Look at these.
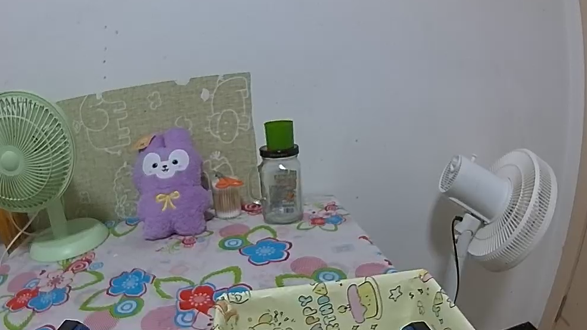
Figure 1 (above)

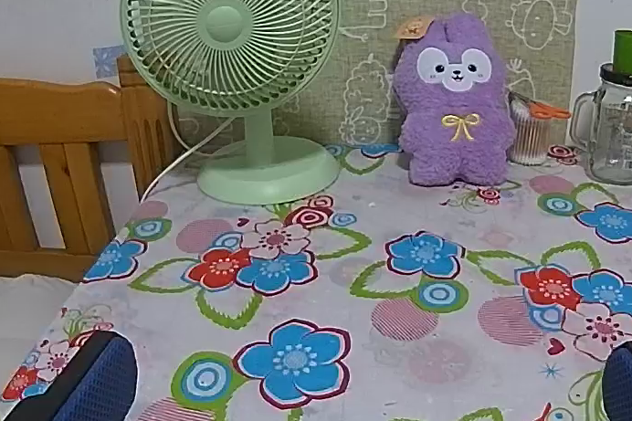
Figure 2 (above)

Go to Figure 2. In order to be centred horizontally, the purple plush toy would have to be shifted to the left.
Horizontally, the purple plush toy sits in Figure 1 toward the left.
